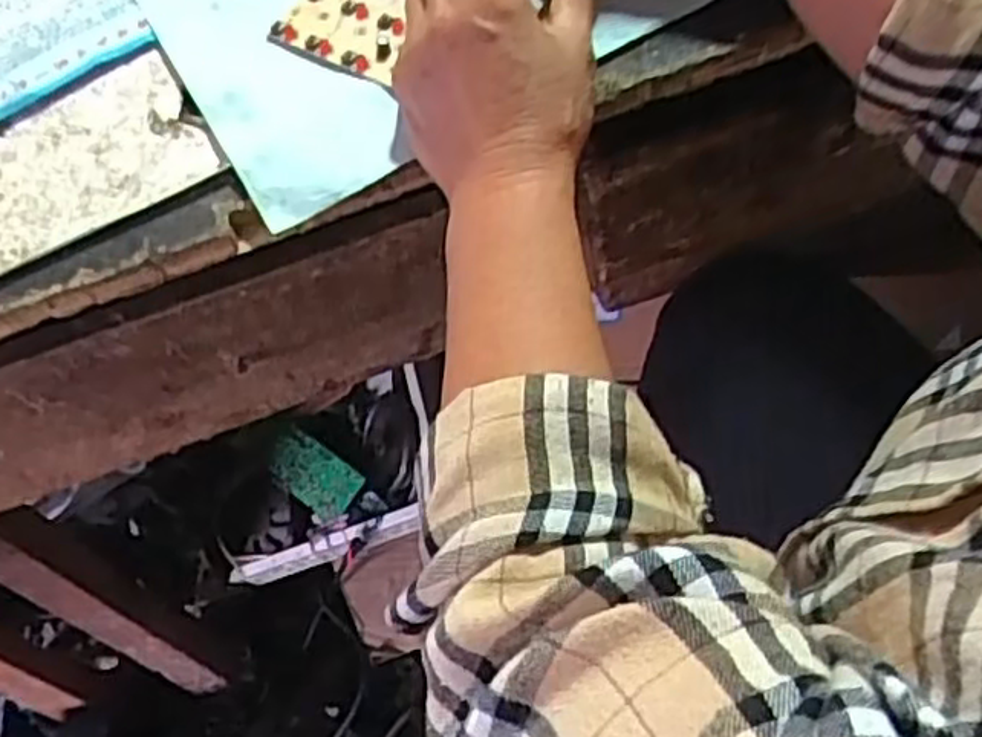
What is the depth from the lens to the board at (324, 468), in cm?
98.3
